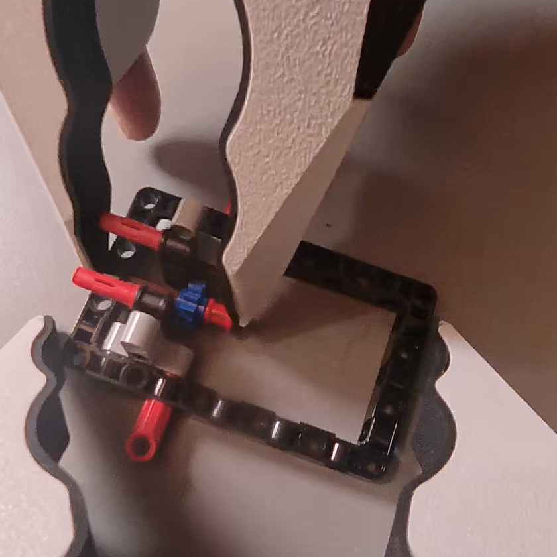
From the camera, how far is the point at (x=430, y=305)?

Looks like 153 millimetres.

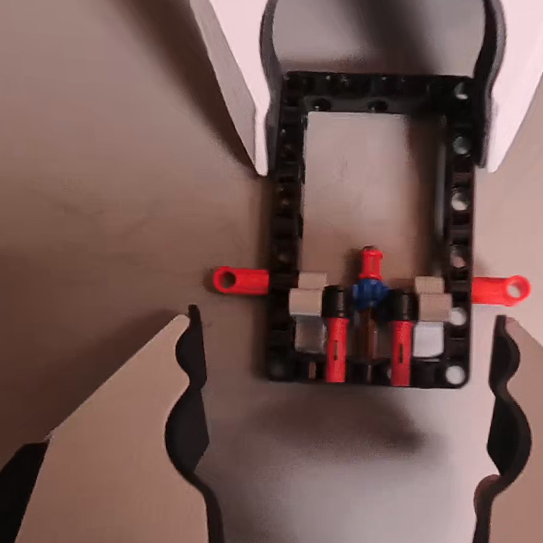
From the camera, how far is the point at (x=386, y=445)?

Looks like 156 millimetres.

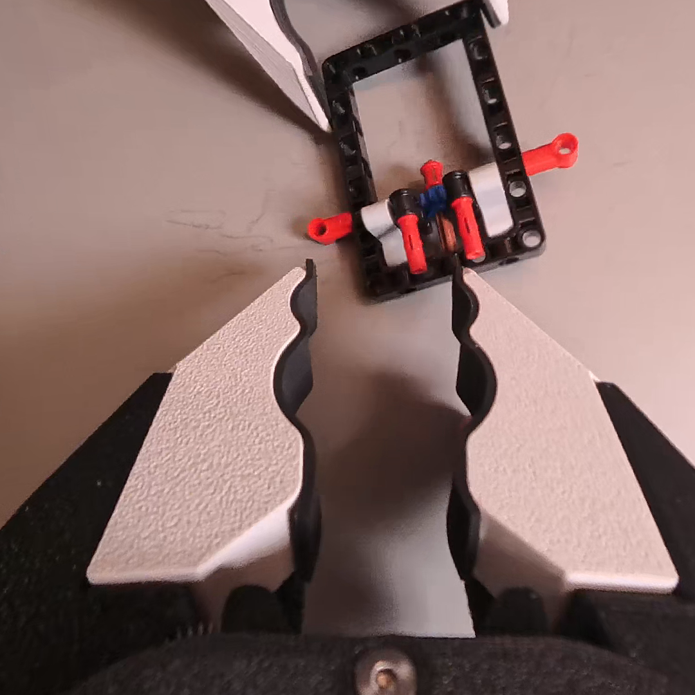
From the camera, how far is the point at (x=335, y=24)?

Looks like 195 millimetres.

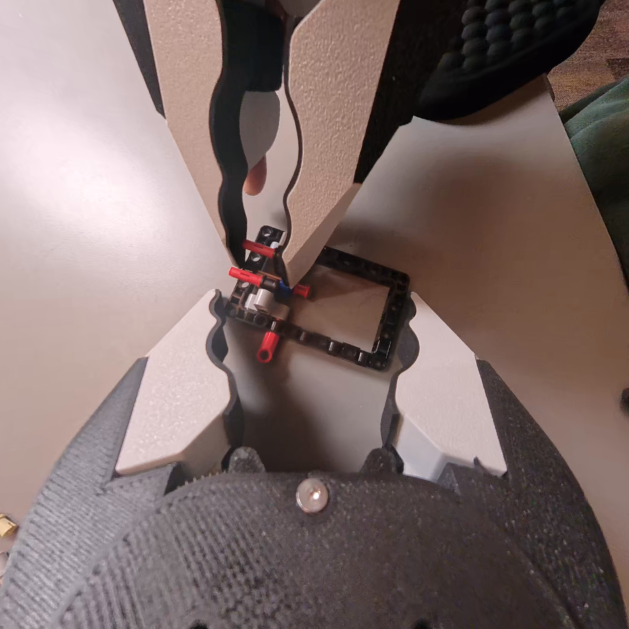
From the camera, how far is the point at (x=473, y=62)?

Looks like 171 millimetres.

